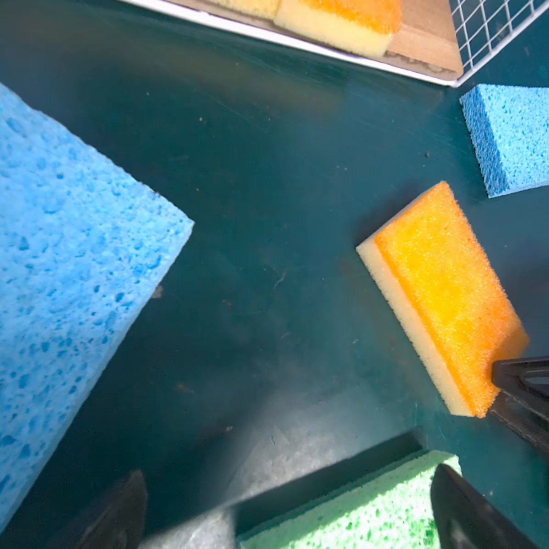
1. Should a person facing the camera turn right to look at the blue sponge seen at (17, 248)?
yes
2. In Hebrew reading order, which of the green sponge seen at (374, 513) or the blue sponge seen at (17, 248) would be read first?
the green sponge
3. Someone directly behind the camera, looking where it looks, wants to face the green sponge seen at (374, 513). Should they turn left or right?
right
